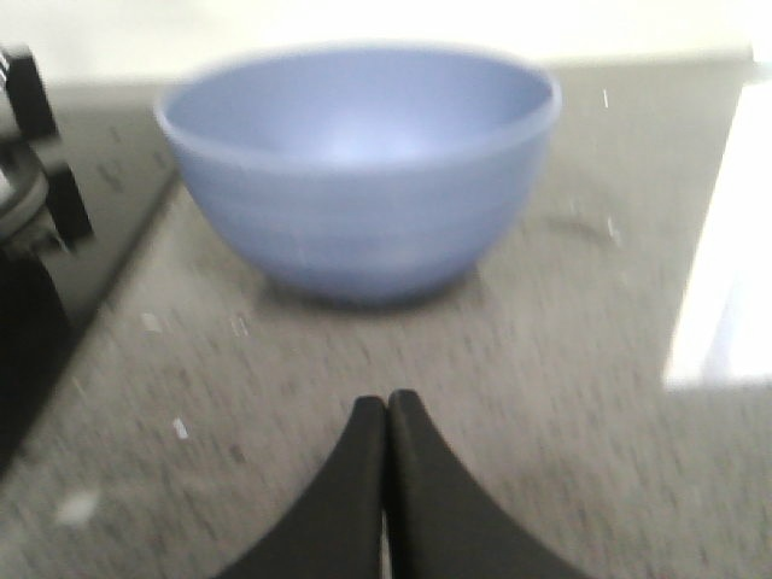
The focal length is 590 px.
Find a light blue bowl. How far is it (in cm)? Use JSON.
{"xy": [360, 171], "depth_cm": 16.6}
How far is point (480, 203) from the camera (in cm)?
18.7
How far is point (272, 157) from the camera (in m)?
0.288
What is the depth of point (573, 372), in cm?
20.5
